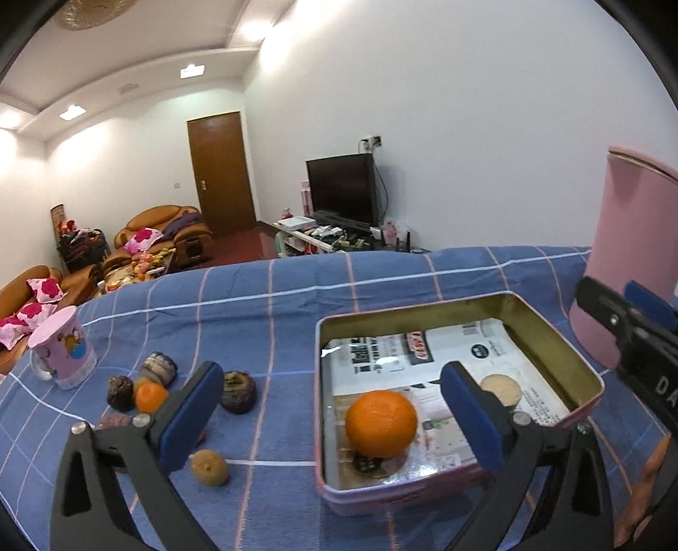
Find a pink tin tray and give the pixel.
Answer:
[590, 373]

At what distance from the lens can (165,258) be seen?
1.819m

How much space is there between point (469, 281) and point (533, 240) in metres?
0.902

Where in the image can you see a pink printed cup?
(63, 354)

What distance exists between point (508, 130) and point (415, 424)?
1154 mm

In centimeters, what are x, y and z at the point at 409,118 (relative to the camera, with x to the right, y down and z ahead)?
(38.8, -85.7, 120.2)

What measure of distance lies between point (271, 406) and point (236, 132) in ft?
14.873

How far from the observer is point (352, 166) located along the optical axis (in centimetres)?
151.3

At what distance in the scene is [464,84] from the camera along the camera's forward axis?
0.855 metres

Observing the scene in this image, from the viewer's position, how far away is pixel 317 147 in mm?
2084

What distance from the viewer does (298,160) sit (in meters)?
2.452

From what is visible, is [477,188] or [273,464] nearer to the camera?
[273,464]

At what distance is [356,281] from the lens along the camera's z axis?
276mm

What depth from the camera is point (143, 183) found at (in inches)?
117.92

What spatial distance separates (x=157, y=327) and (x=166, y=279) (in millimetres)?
70

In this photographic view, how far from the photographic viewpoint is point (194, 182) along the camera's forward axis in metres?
3.488

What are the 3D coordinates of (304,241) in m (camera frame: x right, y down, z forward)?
(-0.254, -0.256, 1.932)

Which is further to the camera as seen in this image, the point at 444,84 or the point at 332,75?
the point at 332,75
